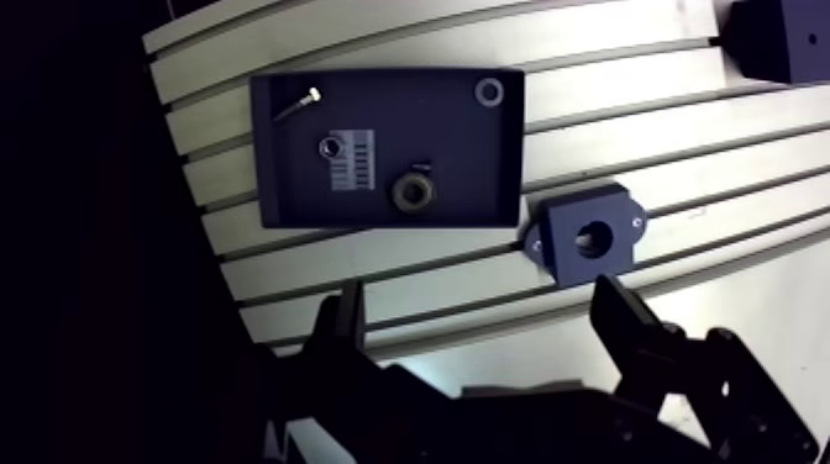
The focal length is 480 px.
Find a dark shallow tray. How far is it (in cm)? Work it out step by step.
Pixel: (434, 126)
Opposite edges: (255, 147), (521, 147)
Apparent span = 521 − 255 = 266 px
Actual span ≈ 20.8 cm
Depth = focal length × actual span ÷ apparent span = 480 × 20.8 ÷ 266 = 37.5 cm
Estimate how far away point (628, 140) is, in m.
0.37
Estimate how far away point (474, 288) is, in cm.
42.7
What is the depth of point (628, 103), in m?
0.36
